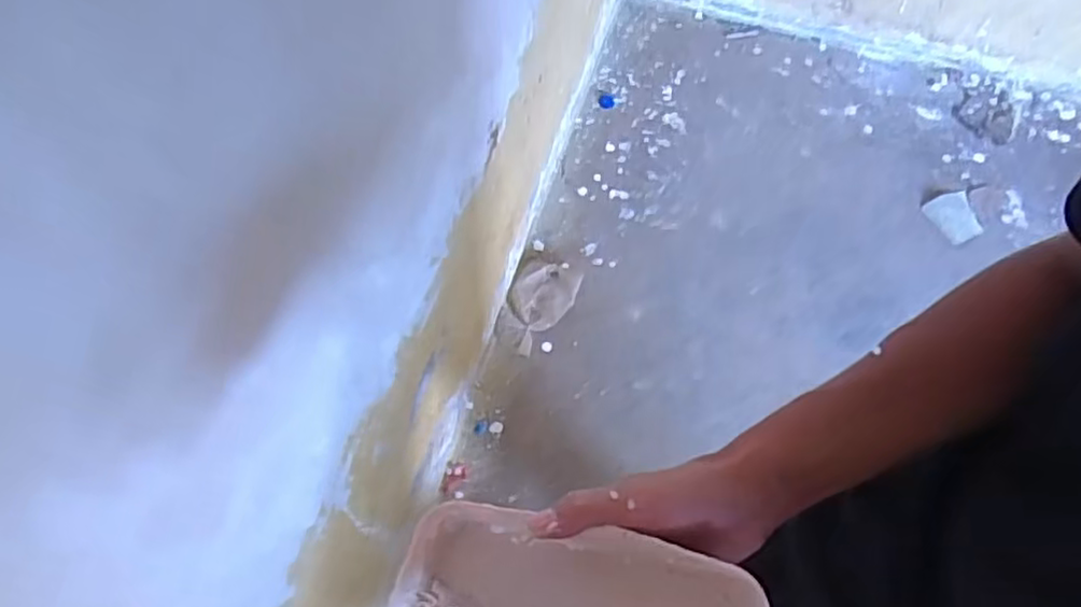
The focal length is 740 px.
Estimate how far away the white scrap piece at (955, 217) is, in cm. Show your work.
Endpoints: (940, 191), (962, 244)
Physical size ~ 13.3 cm
Apparent size = sqrt((962 - 940)**2 + (244 - 191)**2) = 57 px
Depth = focal length * physical size / apparent size = 740 * 13.3 / 57 = 172.7 cm
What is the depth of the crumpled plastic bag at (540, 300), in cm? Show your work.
Endpoints: (565, 262), (521, 355)
Physical size ~ 22.3 cm
Apparent size = sqrt((565 - 521)**2 + (355 - 262)**2) = 103 px
Depth = focal length * physical size / apparent size = 740 * 22.3 / 103 = 160.2 cm
